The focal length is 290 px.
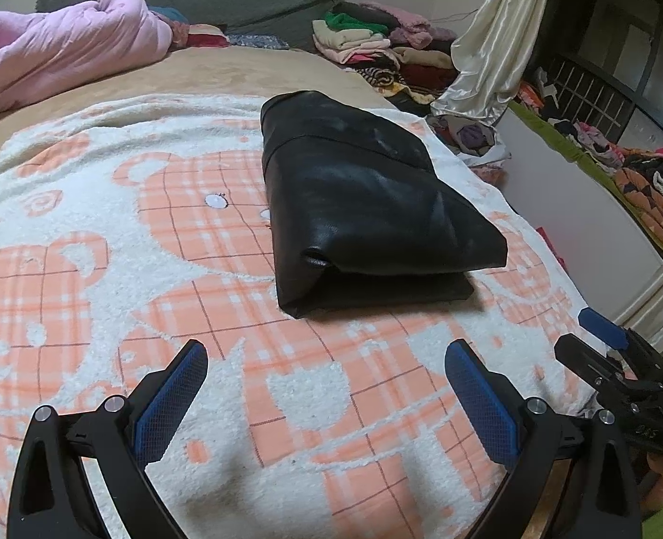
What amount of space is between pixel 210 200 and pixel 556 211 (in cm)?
177.3

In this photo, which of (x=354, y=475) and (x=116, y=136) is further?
(x=116, y=136)

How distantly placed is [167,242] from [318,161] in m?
0.16

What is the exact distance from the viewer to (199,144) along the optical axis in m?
0.37

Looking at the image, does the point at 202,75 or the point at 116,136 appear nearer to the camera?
the point at 116,136

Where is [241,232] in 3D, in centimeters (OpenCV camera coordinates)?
(-8.8, -3.6, 27.6)

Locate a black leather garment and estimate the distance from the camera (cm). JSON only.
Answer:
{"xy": [363, 208], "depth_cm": 21.4}

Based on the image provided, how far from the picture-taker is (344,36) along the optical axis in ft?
4.19

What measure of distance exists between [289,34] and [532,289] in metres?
2.03

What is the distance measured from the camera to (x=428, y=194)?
0.782ft

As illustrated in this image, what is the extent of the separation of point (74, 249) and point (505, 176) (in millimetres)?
2044

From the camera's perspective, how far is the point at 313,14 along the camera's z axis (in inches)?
55.56

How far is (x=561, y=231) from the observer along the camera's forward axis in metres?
1.28

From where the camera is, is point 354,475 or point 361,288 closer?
point 354,475

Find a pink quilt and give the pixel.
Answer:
(59, 56)

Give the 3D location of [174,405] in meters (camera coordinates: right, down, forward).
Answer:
(-0.051, 0.045, 0.077)

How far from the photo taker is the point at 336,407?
0.601ft

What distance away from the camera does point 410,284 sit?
0.26 meters

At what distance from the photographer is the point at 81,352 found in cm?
14.4
